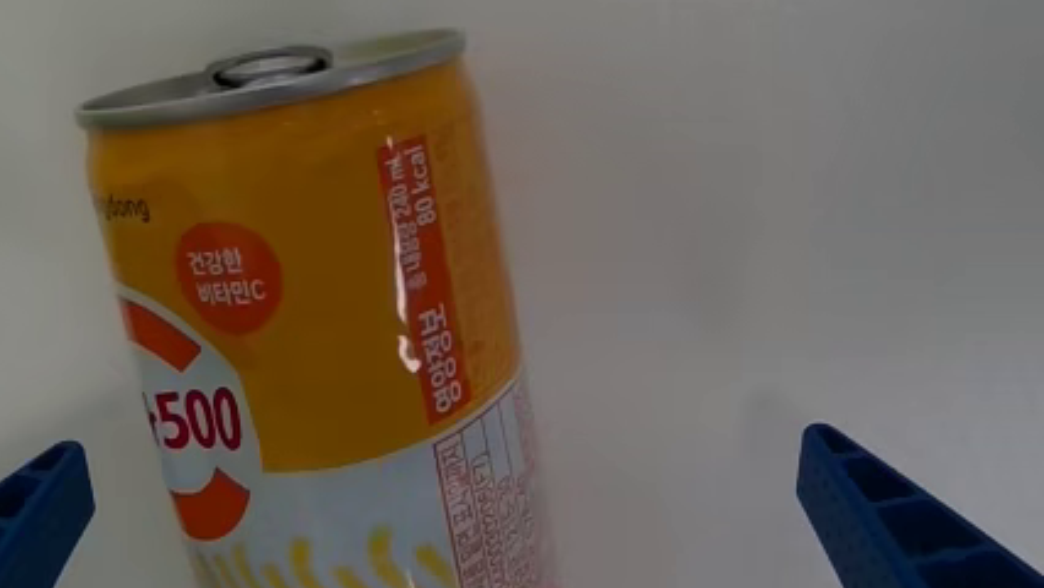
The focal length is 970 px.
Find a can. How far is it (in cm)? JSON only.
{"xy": [349, 503], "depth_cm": 11.7}
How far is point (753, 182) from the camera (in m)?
0.15
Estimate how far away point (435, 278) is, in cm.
11.6
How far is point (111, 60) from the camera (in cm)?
16.2
